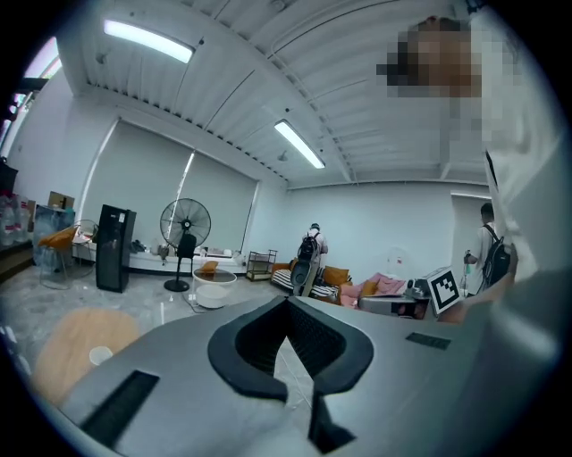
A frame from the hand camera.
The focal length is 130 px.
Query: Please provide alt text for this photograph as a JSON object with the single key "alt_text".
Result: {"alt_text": "Wide-angle view from a gripper camera of a white-walled room with people wearing backpacks, a fan and assorted furniture."}
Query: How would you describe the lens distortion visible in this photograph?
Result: The image has strong fisheye distortion, with curved lines and dark, rounded corners.
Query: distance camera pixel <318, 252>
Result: Roughly 275 cm.
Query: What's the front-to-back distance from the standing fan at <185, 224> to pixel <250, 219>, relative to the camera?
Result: Roughly 202 cm.
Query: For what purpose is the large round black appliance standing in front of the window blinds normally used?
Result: It is a fan, which is normally used to circulate air and cool a room.
